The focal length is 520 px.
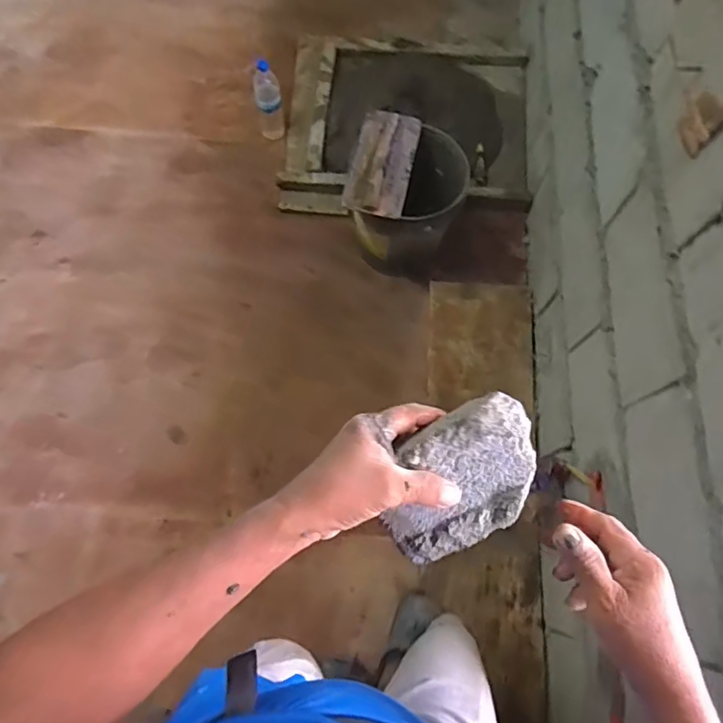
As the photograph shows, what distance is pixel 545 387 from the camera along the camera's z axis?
1400mm

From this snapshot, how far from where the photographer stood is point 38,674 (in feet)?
1.043

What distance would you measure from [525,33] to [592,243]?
116.1 cm

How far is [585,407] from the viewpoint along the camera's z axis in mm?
1161

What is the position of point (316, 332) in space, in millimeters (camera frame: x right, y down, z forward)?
(-124, -81, 1438)

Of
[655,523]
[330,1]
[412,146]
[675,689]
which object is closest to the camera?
[675,689]

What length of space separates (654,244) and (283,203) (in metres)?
1.076

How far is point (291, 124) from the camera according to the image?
1.769 m

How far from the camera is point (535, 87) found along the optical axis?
5.626 feet

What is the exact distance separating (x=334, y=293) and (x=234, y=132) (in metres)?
0.676

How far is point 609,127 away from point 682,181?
0.369 metres

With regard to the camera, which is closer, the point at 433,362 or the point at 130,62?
the point at 433,362

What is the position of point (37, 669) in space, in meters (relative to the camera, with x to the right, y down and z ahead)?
(-0.199, 0.189, 0.318)

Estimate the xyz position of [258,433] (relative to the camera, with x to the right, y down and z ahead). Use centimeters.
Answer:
(-27.7, 19.2, 139.2)

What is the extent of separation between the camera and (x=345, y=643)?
1226mm

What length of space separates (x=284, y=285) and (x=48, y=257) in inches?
31.41

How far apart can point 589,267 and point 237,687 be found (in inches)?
43.65

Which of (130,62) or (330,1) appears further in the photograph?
(330,1)

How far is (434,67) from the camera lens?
1678mm

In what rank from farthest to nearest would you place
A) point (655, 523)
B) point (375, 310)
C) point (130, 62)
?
1. point (130, 62)
2. point (375, 310)
3. point (655, 523)

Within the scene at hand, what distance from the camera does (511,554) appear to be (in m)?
1.284

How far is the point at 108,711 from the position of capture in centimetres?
33.8

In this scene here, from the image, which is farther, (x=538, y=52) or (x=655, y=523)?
(x=538, y=52)
